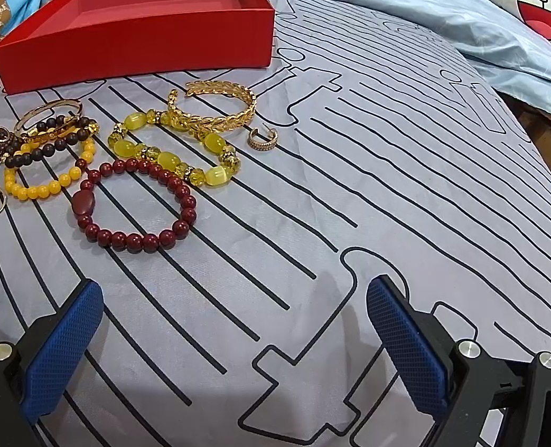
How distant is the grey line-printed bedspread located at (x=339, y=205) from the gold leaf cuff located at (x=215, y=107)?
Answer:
Roughly 10.7cm
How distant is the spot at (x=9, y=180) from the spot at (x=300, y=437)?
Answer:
Roughly 20.2cm
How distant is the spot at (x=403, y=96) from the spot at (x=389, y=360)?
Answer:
Roughly 20.9cm
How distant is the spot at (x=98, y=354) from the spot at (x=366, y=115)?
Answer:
Roughly 21.4cm
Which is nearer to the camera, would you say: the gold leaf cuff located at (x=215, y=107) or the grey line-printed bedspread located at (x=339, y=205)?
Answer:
The grey line-printed bedspread
